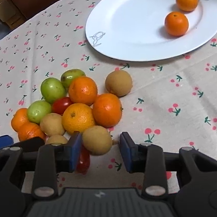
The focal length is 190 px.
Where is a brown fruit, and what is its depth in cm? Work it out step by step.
Location: (97, 140)
Endpoints: (86, 129), (108, 151)
Size in the image = √((108 − 86)² + (151 − 129)²) = 31 px
Physical size ≈ 2.8 cm
Depth = focal length × physical size ÷ size in the image = 190 × 2.8 ÷ 31 = 17.2 cm
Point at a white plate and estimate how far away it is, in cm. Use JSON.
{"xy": [127, 23], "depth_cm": 25.8}
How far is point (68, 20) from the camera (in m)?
0.341
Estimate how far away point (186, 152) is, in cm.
8.2
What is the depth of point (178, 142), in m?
0.146
